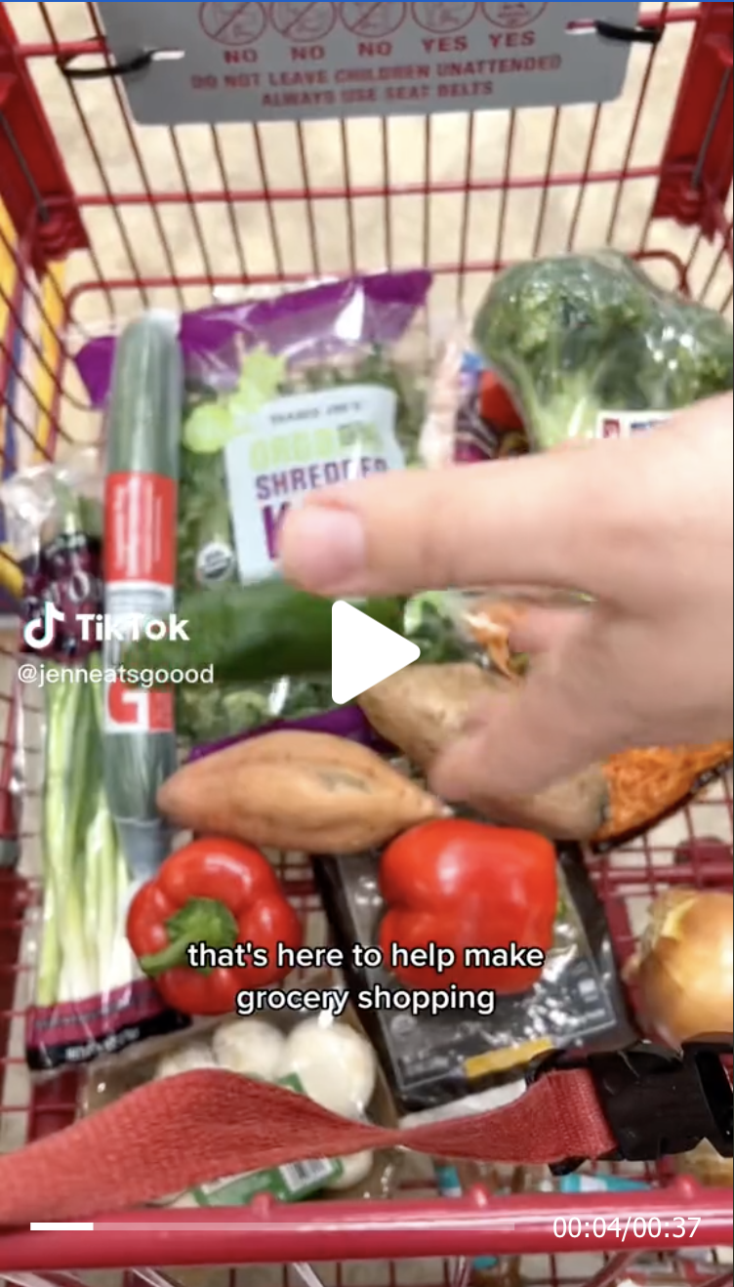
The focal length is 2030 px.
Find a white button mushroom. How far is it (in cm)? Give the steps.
Pixel: (332, 1065)
Opposite edges: (293, 1028), (368, 1101)
Size in the image = √((368 − 293)² + (1101 − 1028)²) = 105 px
Actual size ≈ 5.2 cm
Distance = focal length × actual size / size in the image = 2030 × 5.2 / 105 = 100.5 cm
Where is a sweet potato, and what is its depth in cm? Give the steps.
Pixel: (297, 794)
Opposite edges: (161, 789), (438, 802)
Size in the image = √((438 − 161)² + (802 − 789)²) = 277 px
Actual size ≈ 14.1 cm
Distance = focal length × actual size / size in the image = 2030 × 14.1 / 277 = 103.3 cm
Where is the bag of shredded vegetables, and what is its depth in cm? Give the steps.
Pixel: (270, 457)
Opposite edges: (209, 743), (324, 283)
Size in the image = √((324 − 209)² + (743 − 283)²) = 474 px
Actual size ≈ 26.3 cm
Distance = focal length × actual size / size in the image = 2030 × 26.3 / 474 = 112.6 cm
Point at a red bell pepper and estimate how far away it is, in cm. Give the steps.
Pixel: (212, 919)
Opposite edges: (167, 1003), (252, 849)
Size in the image = √((252 − 167)² + (1003 − 849)²) = 176 px
Actual size ≈ 8.9 cm
Distance = focal length × actual size / size in the image = 2030 × 8.9 / 176 = 102.7 cm
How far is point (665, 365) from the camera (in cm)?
109.1
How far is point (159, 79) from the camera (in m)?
1.007
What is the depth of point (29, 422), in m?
1.178
